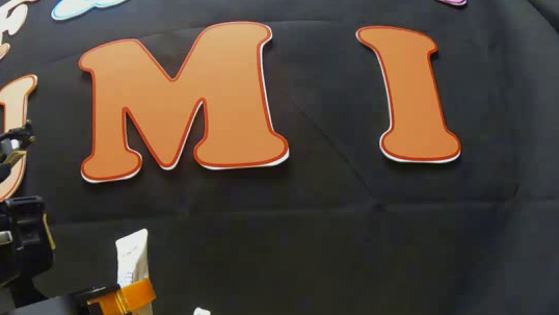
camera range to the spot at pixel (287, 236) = 0.488m
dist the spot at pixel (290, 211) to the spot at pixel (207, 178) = 0.136m
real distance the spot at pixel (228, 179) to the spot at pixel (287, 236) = 0.131m
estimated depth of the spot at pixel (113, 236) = 0.471m
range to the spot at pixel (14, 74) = 0.516m
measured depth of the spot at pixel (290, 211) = 0.492m
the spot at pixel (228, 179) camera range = 0.492m
